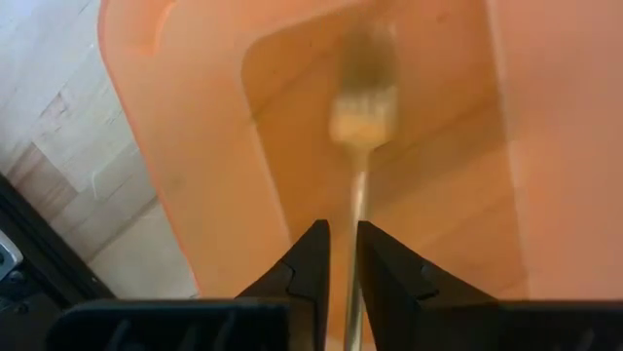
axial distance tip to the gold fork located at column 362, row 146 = 4.5 centimetres.
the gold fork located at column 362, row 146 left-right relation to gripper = Right.
